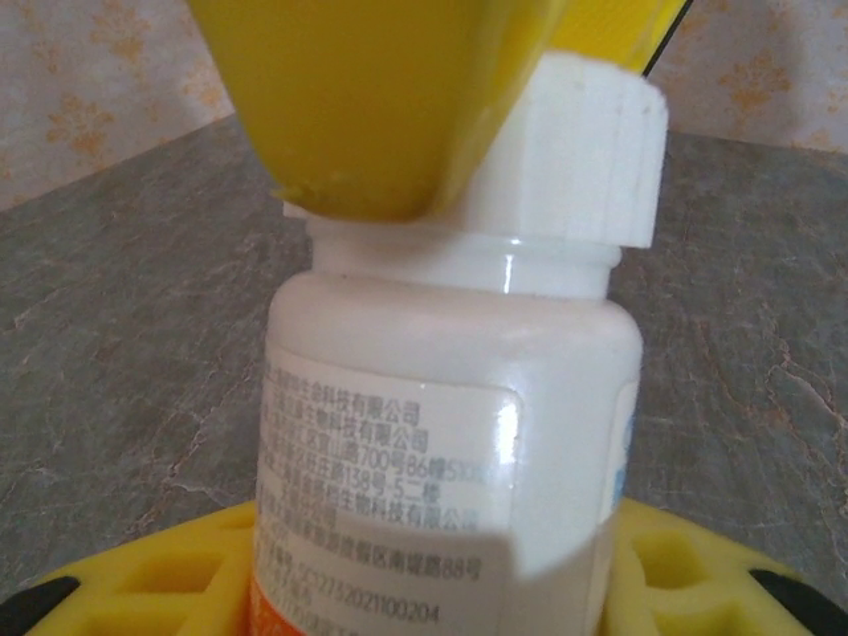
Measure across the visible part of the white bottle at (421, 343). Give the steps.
Real span: about 4.1 cm
Endpoints: (269, 327), (638, 368)
Span in the image = sqrt((638 - 269)^2 + (368 - 327)^2) = 371 px
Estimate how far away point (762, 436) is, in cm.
22.1
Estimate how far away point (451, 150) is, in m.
0.043
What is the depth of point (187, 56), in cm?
51.9
